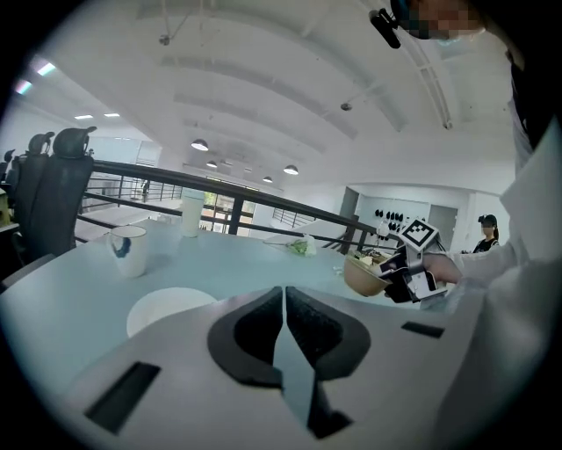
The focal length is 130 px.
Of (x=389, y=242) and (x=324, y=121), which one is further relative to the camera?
(x=389, y=242)

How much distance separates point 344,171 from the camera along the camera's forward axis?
374.2 centimetres

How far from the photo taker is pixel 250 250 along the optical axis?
1.758ft

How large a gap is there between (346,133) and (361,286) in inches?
177.95

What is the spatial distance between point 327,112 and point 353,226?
129.33 inches

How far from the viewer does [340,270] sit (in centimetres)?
53.2

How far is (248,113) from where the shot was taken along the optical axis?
333.5cm

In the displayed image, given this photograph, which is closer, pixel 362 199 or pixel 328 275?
pixel 328 275

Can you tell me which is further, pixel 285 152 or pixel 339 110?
pixel 285 152

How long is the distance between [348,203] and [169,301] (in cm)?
499.8

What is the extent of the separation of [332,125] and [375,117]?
1.21 metres

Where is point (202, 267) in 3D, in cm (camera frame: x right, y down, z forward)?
(-21.4, 11.9, 31.7)

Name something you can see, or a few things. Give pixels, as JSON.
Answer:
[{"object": "white plate", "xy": [162, 309]}, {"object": "distant person", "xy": [486, 232]}]

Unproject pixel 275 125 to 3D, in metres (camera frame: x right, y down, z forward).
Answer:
(-0.212, -3.178, 3.702)

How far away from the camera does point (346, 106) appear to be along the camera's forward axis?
1.64 m

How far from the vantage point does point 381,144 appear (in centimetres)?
268.1

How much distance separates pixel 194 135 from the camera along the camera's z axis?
408.5 centimetres

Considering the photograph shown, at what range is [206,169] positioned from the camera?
5698 mm
